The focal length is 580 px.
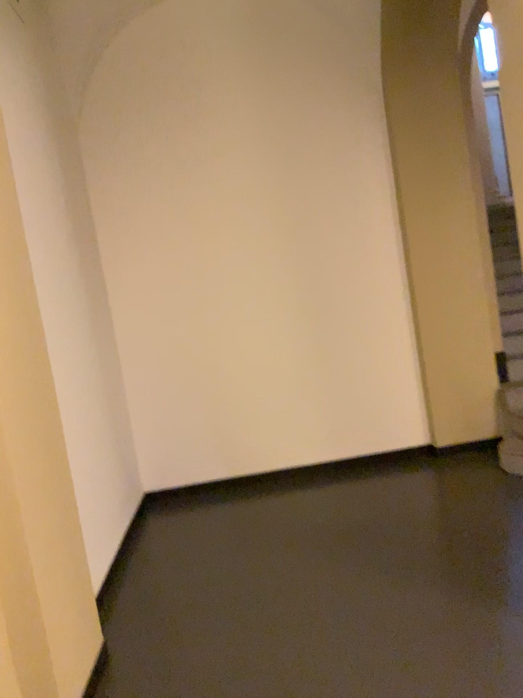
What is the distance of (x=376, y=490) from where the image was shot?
4145 mm

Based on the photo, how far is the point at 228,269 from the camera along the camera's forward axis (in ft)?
14.7

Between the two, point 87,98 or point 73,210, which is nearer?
point 73,210

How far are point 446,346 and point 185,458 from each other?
7.18ft

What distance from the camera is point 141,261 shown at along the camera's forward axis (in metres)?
4.45

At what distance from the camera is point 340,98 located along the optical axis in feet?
14.5

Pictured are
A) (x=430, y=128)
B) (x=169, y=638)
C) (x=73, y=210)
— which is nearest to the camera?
(x=169, y=638)

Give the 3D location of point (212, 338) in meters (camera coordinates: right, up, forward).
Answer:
(-0.37, 0.03, 4.50)

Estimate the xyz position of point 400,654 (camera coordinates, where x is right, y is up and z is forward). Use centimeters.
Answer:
(55, -122, 228)

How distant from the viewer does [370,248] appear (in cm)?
450

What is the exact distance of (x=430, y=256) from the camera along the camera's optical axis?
4391 mm

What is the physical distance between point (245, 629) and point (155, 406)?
2.16 m

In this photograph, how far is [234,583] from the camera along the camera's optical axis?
122 inches

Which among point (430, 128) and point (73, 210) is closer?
point (73, 210)

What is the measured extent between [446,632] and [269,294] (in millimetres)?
2709

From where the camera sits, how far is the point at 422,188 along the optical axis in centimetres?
438

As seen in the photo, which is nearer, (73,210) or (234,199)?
(73,210)

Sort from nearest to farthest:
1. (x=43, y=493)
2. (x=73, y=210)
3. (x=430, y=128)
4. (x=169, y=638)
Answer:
(x=43, y=493) → (x=169, y=638) → (x=73, y=210) → (x=430, y=128)

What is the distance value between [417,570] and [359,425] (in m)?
1.72

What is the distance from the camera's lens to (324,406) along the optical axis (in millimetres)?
4562

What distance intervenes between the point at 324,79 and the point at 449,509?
10.5 feet

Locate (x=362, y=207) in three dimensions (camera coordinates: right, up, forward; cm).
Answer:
(78, 103, 448)

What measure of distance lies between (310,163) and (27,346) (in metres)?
2.95
